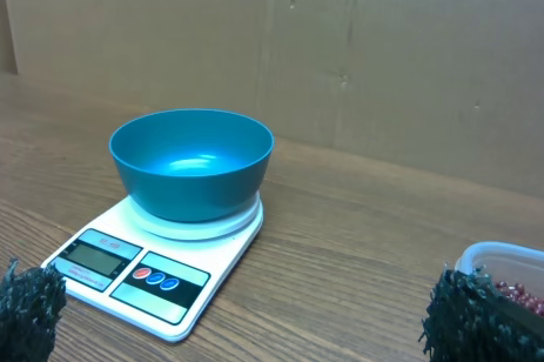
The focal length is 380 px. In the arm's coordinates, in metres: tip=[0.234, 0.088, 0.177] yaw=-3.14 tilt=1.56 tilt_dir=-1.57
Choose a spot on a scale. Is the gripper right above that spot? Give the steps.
Scale: at (145, 266)
Where the gripper would land: below the picture
Error right in the picture ~ -0.086 m
Error up in the picture ~ 0.189 m
Picture right, in the arm's axes = (cos(yaw), sin(yaw)) = (cos(-3.14), sin(-3.14)) = (-1.000, -0.002)
Picture up, in the arm's axes = (-sin(yaw), cos(yaw)) = (0.002, -1.000)
Move = error right * picture right + error up * picture up = -0.086 * (-1.000, -0.002) + 0.189 * (0.002, -1.000) = (0.086, -0.189) m
Goal = tip + move = (0.234, 0.088) + (0.086, -0.189) = (0.320, -0.101) m
Length of the move = sqrt(0.086**2 + (-0.189)**2) = 0.208 m
Lined up (within 0.02 m)? 0.208 >= 0.02, so no
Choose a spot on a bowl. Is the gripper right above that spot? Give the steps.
Bowl: at (189, 152)
Where the gripper would land: below the picture
Error right in the picture ~ -0.071 m
Error up in the picture ~ 0.352 m
Picture right, in the arm's axes = (cos(yaw), sin(yaw)) = (cos(-3.14), sin(-3.14)) = (-1.000, -0.002)
Picture up, in the arm's axes = (-sin(yaw), cos(yaw)) = (0.002, -1.000)
Move = error right * picture right + error up * picture up = -0.071 * (-1.000, -0.002) + 0.352 * (0.002, -1.000) = (0.072, -0.352) m
Goal = tip + move = (0.234, 0.088) + (0.072, -0.352) = (0.306, -0.264) m
Length of the move = sqrt(0.072**2 + (-0.352)**2) = 0.359 m
Lined up (within 0.02 m)? 0.359 >= 0.02, so no
